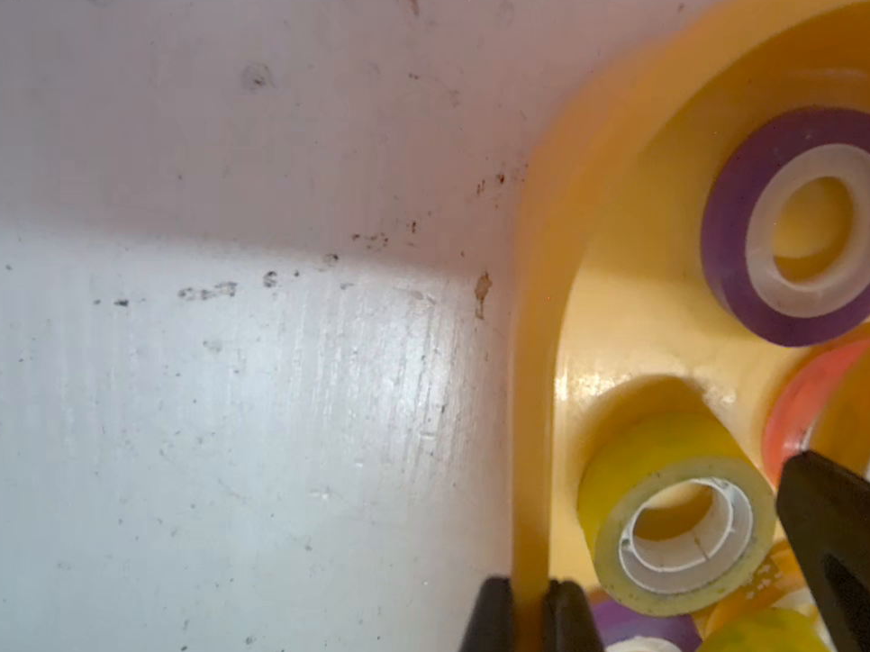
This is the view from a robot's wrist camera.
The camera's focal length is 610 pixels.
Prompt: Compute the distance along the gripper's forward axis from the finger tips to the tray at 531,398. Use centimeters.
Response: 1.1 cm

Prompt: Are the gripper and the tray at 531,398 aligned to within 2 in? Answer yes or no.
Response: yes

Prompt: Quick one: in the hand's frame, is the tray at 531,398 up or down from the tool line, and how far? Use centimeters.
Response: 3.2 cm up

